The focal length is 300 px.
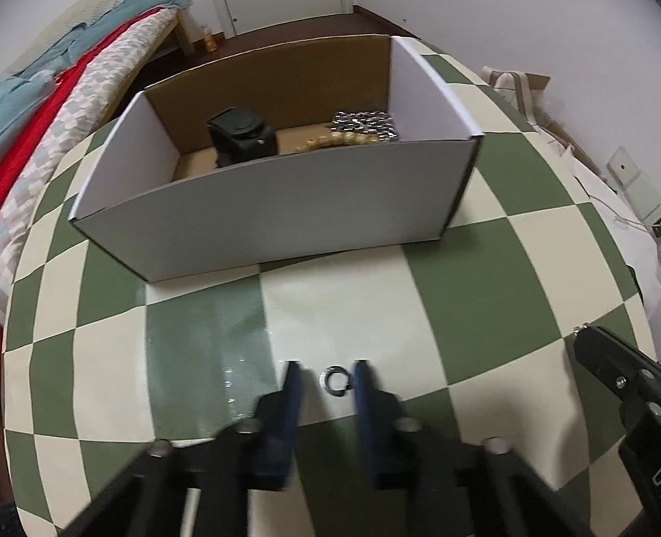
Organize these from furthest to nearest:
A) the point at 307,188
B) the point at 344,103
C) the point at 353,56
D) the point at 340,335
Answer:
the point at 344,103 → the point at 353,56 → the point at 340,335 → the point at 307,188

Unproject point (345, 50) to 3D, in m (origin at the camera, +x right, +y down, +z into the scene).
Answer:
(0.010, -0.143, 0.154)

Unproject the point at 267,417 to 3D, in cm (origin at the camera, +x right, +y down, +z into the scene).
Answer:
(-2.1, 4.8, 8.6)

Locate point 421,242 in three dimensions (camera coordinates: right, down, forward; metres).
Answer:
(0.049, -0.015, 0.153)

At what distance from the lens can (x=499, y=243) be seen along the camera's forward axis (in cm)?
15.0

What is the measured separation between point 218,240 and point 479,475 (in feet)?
0.445

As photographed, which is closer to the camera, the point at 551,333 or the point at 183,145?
the point at 551,333

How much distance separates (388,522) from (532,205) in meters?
0.202

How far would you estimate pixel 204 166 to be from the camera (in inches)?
7.73

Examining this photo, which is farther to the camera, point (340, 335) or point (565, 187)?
point (565, 187)

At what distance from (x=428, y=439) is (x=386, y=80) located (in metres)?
0.211

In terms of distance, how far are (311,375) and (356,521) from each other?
74mm

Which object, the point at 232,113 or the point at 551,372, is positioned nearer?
the point at 551,372

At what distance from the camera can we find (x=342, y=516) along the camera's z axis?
0.096 meters

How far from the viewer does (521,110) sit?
1.833 feet

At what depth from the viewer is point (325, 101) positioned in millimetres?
189

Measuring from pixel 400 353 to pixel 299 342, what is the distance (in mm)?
48

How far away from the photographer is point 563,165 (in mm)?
177

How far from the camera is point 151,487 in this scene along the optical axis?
46mm

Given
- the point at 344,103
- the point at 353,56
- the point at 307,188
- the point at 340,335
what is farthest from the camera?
the point at 344,103

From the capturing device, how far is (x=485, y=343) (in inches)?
4.96

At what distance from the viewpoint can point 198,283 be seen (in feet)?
0.503
